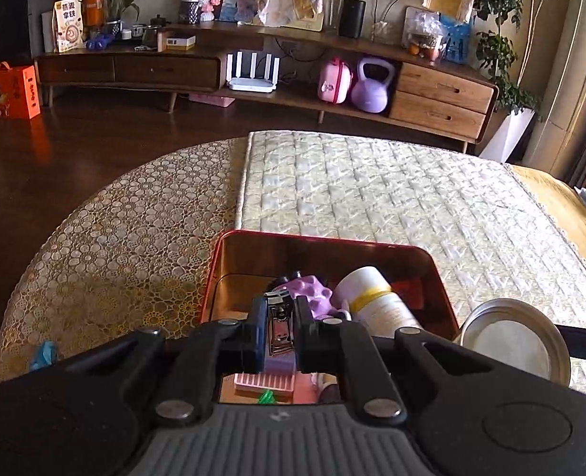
i need the depth for the point at (156, 460)
(in metres) Leave out the unit.
Answer: 0.047
nearer the camera? the sideboard at (263, 69) or the white bottle at (377, 299)
Answer: white bottle
quick q: the quilted mat at (401, 197) under 1 meter from the cam? Answer yes or no.
Answer: yes
Give the depth of the red tin box at (330, 242) relative to the camera. (in metres) Leave out the unit.
Answer: 0.293
Tell me: the point at (31, 182) or the pink comb at (265, 381), which is nearer the camera?
Answer: pink comb at (265, 381)
Need depth of the point at (28, 152) from the camera. (in metres) Leave out the unit.
Answer: 1.313
